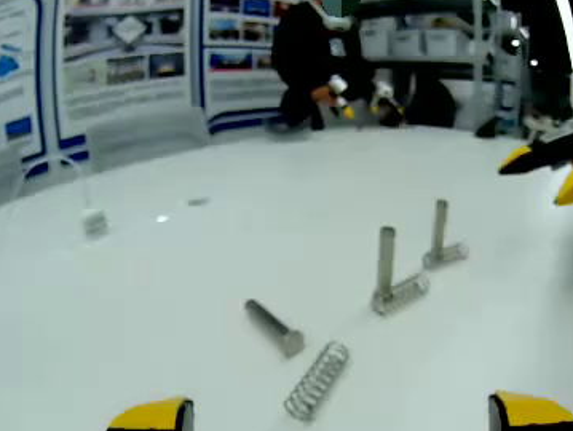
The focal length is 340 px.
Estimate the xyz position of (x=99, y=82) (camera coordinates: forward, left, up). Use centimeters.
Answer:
(172.8, 115.6, 81.7)

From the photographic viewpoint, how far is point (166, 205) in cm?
51.6

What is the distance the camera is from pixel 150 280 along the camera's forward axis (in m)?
0.299

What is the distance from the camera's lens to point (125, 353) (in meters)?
0.204

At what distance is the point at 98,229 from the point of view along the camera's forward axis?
39.1 cm

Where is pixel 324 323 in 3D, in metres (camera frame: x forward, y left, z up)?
(0.227, -0.026, -0.075)

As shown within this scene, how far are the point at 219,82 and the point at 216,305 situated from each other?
230.9 centimetres

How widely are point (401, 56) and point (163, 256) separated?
268.7 cm

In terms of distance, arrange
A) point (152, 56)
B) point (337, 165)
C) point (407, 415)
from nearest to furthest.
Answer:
point (407, 415), point (337, 165), point (152, 56)

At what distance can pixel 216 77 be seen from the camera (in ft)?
7.368

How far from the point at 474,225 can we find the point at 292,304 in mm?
262

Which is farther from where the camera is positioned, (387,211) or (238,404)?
(387,211)

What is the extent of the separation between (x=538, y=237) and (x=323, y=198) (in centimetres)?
30.3

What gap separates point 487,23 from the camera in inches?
93.50

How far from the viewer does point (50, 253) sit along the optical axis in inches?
14.71

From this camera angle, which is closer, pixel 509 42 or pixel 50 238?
pixel 50 238

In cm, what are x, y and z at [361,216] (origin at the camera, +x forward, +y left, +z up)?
(41.9, -9.4, -0.1)

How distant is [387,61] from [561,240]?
8.766 ft

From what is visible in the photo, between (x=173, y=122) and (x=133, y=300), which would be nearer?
(x=133, y=300)

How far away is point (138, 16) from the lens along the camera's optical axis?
5.713 feet

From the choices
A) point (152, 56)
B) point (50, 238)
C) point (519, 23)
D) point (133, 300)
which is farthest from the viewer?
point (519, 23)

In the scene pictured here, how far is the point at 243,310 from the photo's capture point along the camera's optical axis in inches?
9.77

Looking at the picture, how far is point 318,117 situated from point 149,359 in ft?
4.761
